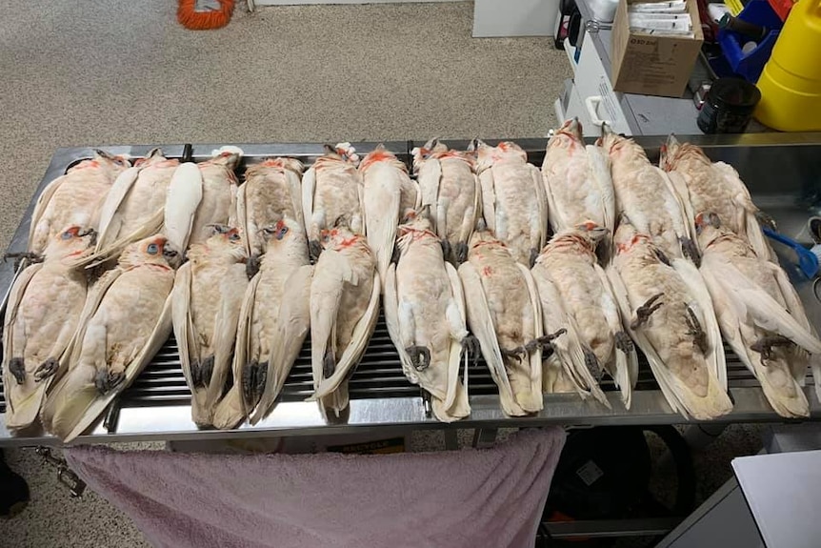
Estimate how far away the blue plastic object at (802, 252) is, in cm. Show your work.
Endpoints: (766, 227), (813, 278)
True span ~ 16.8 cm
Span in the image = sqrt((813 - 766)**2 + (278 - 227)**2) = 69 px
Focal length ~ 560 px
Distance = focal length * true span / span in the image = 560 * 16.8 / 69 = 136.3 cm
